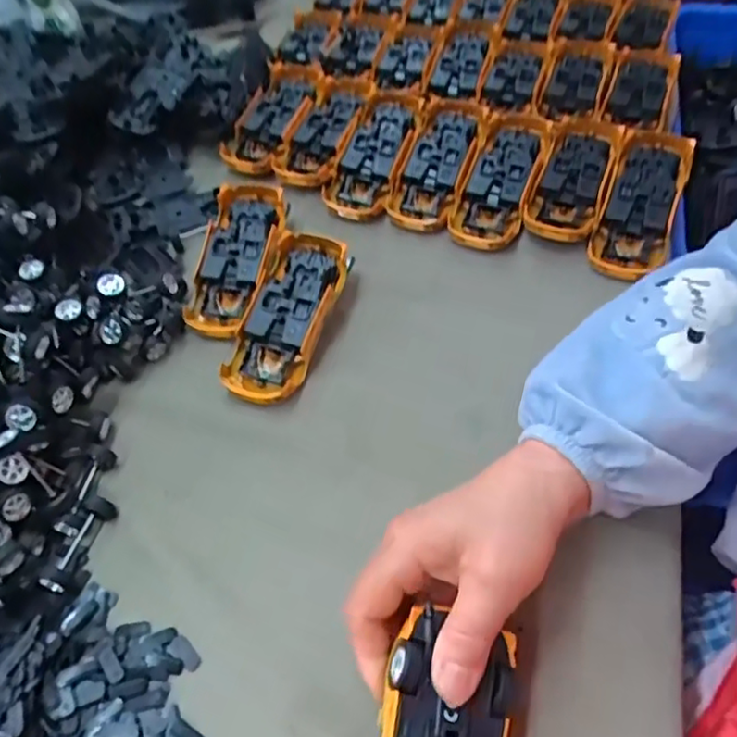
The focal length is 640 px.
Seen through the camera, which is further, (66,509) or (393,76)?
(393,76)

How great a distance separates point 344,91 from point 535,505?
0.452 metres

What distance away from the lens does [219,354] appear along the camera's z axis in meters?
0.454

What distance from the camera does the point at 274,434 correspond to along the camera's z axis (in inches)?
16.20

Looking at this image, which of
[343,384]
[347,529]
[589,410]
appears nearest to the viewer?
[589,410]

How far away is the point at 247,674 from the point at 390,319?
248 mm

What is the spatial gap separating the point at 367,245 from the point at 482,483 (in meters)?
0.257

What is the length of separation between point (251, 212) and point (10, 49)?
0.284 meters

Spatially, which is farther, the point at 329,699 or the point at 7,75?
the point at 7,75

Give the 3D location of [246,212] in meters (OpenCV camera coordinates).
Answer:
(-0.095, -0.122, 0.503)

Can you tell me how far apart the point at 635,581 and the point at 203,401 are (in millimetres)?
282

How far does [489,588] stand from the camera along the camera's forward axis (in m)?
0.270

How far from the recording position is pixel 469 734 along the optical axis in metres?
0.270

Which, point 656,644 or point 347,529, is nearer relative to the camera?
point 656,644

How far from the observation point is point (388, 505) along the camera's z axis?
0.376 meters

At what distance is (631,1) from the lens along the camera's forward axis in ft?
2.049

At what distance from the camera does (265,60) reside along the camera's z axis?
2.076ft

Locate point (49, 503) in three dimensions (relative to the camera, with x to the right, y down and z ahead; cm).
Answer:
(-18.3, 7.7, 36.7)

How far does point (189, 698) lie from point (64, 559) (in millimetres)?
114

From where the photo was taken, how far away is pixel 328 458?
0.397 meters

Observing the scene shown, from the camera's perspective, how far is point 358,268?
19.36 inches

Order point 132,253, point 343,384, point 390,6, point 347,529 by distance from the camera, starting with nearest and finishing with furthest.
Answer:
point 347,529
point 343,384
point 132,253
point 390,6

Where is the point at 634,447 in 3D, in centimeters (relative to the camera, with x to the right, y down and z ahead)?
(12.5, 3.7, 30.1)
